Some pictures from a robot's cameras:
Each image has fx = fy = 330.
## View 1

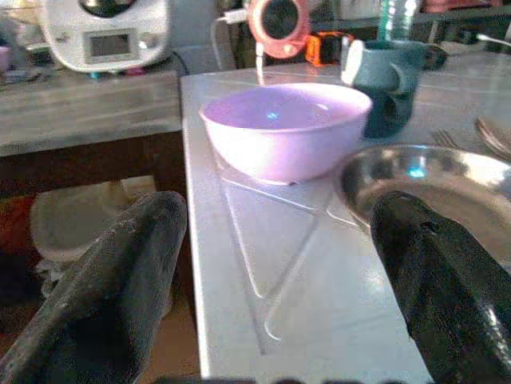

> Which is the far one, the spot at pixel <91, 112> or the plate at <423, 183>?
The spot at pixel <91, 112>, I'd say.
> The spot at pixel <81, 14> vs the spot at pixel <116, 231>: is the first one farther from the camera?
Yes.
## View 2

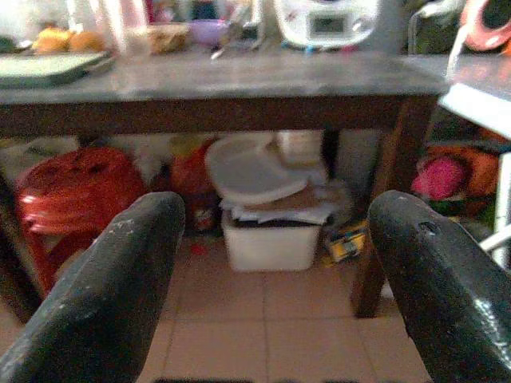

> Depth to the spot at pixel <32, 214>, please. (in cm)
Estimated at 77.4 cm.
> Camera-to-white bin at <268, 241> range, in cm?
I'd say 102.5 cm.
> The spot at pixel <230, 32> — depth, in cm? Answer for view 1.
Approximately 83.5 cm.
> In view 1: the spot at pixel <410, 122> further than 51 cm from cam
No.
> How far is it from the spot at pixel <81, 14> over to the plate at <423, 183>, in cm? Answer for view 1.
They're about 82.3 cm apart.
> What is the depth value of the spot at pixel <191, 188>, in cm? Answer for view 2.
It's 116.5 cm away.
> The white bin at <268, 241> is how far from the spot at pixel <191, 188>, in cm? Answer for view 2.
Just about 34.8 cm.
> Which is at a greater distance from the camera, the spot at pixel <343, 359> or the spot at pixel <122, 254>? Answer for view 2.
The spot at pixel <343, 359>.
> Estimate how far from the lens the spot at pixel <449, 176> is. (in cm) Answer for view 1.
Roughly 25.5 cm.
